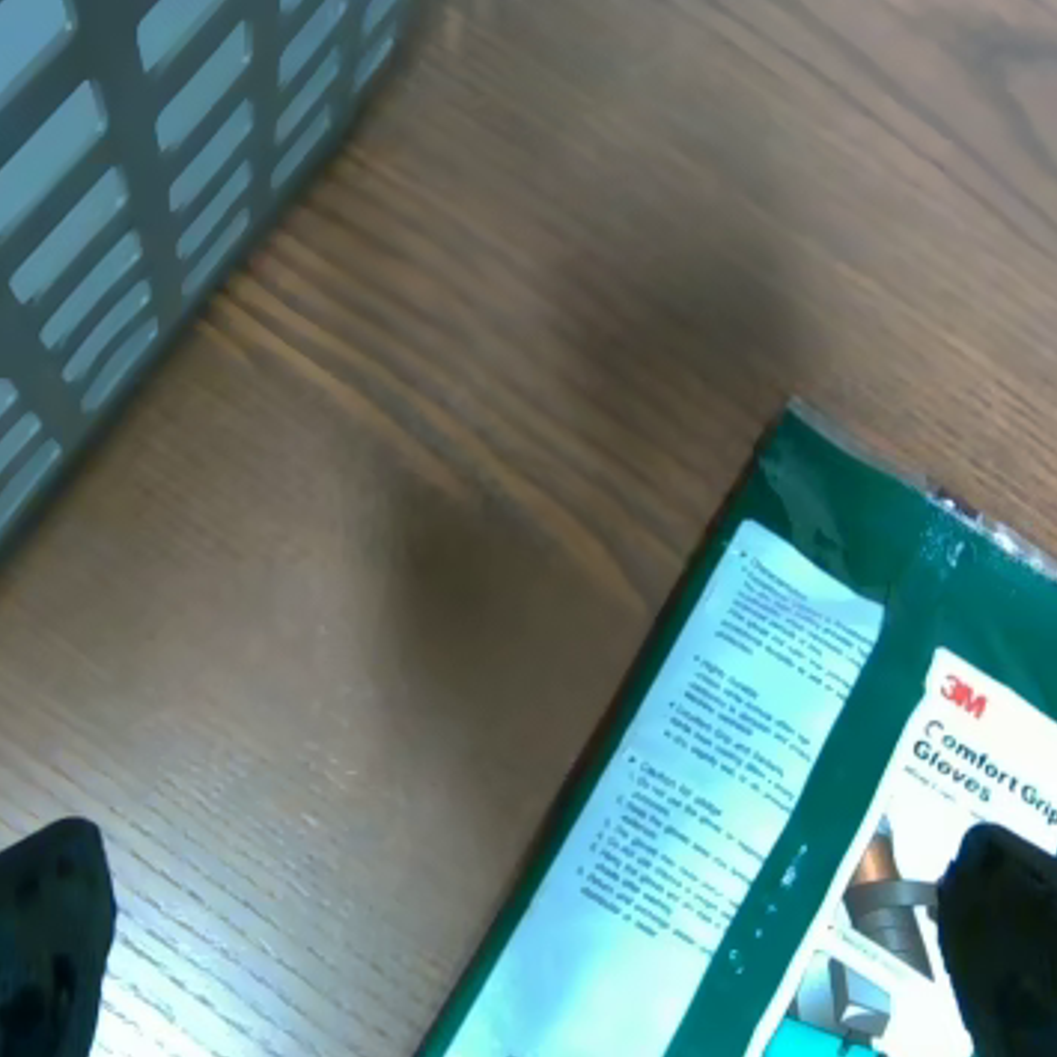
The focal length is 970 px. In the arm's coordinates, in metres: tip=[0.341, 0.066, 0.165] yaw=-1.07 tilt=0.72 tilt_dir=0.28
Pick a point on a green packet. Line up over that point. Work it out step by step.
Green packet: pixel (882, 686)
Going straight down, the gripper lands at: (390, 813)
Offset right in the image: about 0.139 m
Offset up in the image: about 0.038 m
Image right, in the arm's axes = (cos(yaw), sin(yaw)) = (cos(-1.07), sin(-1.07)) = (0.480, -0.877)
Image up, in the arm's axes = (-sin(yaw), cos(yaw)) = (0.877, 0.480)
Move = offset right * image right + offset up * image up = 0.139 * (0.480, -0.877) + 0.038 * (0.877, 0.480) = (0.100, -0.104) m
New position = tip + move = (0.341, 0.066) + (0.100, -0.104) = (0.441, -0.038) m
Length of the move = sqrt(0.100^2 + (-0.104)^2) = 0.144 m
Lined up before the move (within 0.02 m)? 0.144 >= 0.02, so no
